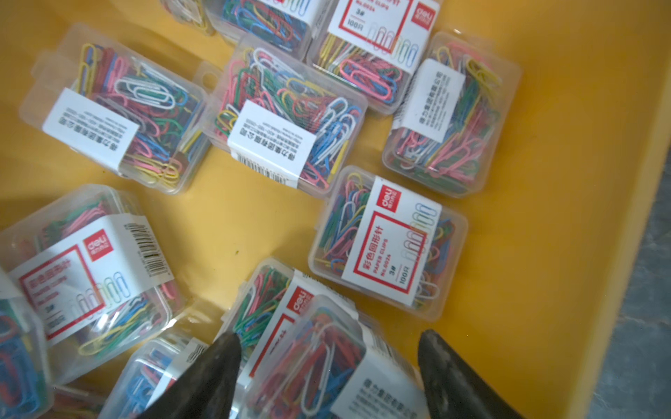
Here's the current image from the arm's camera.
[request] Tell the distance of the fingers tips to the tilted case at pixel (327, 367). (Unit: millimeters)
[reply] 14 millimeters
